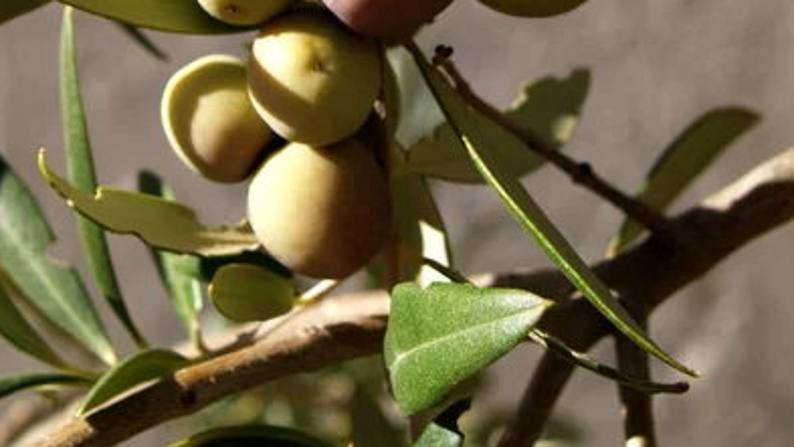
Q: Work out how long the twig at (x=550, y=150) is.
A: close to 4.1 cm
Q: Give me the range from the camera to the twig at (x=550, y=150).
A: Maybe 29.0 cm.
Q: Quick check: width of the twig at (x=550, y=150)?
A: It measures about 0.2 cm.
